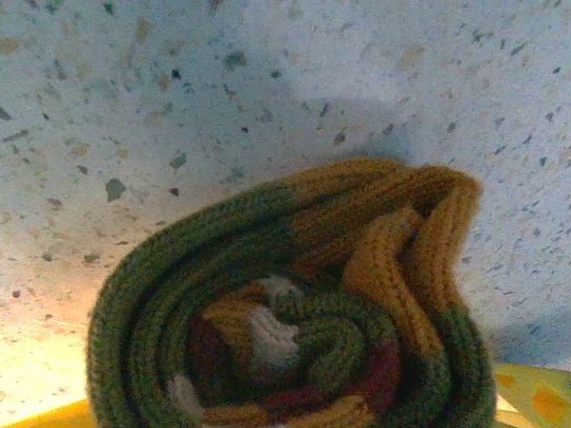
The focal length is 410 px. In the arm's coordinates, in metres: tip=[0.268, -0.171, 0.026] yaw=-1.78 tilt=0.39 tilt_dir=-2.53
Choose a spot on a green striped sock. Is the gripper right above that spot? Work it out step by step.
Green striped sock: pixel (284, 349)
Where the gripper would land: (237, 339)
Offset right in the image ~ 0.003 m
Offset up in the image ~ 0.028 m (measured parallel to the ground, though from here the point appears below the landing spot)
Image right, in the arm's axes = (cos(yaw), sin(yaw)) = (cos(-1.78), sin(-1.78)) = (-0.208, -0.978)
Image up, in the arm's axes = (-sin(yaw), cos(yaw)) = (0.978, -0.208)
Move = offset right * image right + offset up * image up = 0.003 * (-0.208, -0.978) + 0.028 * (0.978, -0.208) = (0.027, -0.009) m
Goal = tip + move = (0.268, -0.171) + (0.027, -0.009) = (0.295, -0.180) m
Distance to move = sqrt(0.027**2 + (-0.009)**2) = 0.028 m
Lined up (within 0.02 m)? 0.028 >= 0.02, so no
